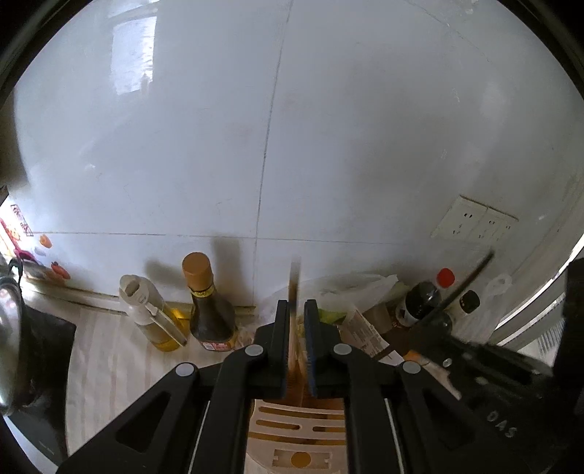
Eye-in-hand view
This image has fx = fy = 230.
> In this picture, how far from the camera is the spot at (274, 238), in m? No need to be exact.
Approximately 0.28 m.
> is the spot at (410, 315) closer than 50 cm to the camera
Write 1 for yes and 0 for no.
1
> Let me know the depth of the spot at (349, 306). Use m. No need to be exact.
The camera is 0.32 m from the spot at (349, 306).
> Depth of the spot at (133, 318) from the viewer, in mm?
256 mm, roughly.
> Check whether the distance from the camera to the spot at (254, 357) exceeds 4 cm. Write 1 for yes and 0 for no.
1
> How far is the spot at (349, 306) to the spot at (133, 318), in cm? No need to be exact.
About 33 cm.
